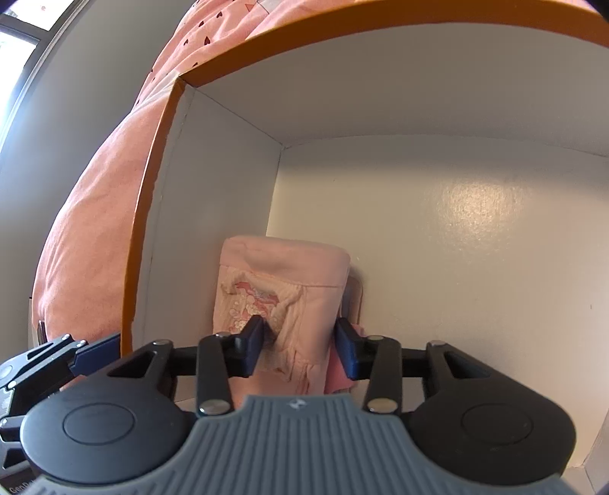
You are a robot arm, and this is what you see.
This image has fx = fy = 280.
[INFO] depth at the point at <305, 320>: 13.7 centimeters.
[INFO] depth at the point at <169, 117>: 13.6 centimeters.
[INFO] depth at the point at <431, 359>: 7.7 centimeters.
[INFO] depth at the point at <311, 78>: 13.4 centimeters.
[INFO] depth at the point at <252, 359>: 11.0 centimeters.
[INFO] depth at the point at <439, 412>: 4.8 centimeters.
